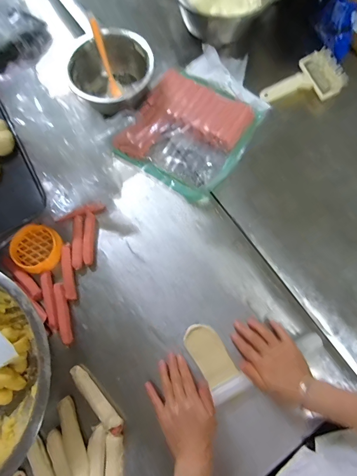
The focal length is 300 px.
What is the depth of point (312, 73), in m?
0.71
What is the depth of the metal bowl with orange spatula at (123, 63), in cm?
69.7
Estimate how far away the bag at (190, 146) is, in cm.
68.8
